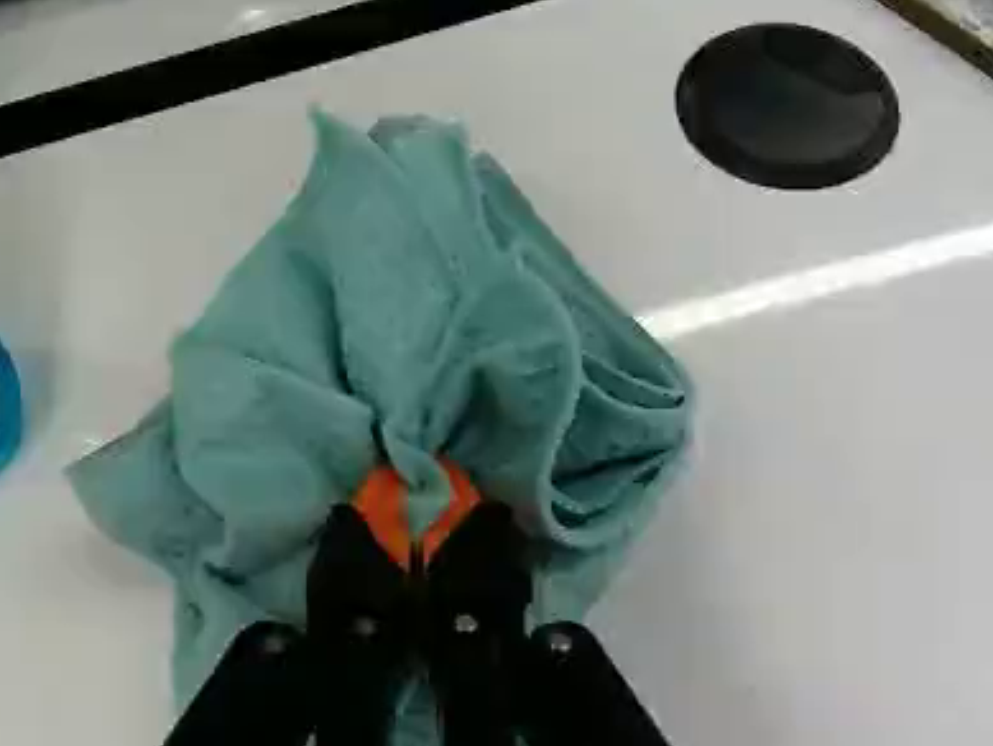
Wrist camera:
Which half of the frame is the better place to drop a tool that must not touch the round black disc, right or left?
left
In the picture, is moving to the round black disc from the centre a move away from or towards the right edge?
towards
